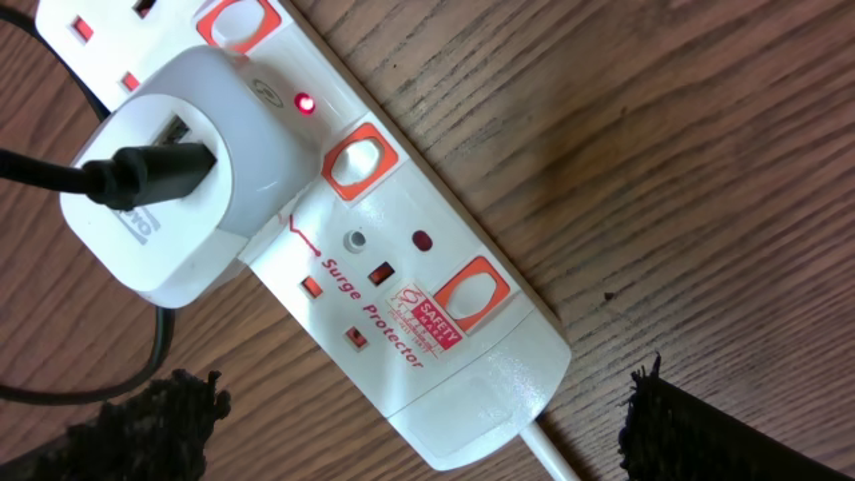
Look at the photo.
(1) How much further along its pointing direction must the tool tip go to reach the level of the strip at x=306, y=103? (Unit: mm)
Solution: Around 64 mm
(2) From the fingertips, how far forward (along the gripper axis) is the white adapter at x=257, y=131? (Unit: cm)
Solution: Around 3.2 cm
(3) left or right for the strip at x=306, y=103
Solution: Left
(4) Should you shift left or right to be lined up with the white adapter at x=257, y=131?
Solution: Left
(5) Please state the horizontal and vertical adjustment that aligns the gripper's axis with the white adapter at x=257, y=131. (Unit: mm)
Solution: Left: 40 mm, up: 52 mm
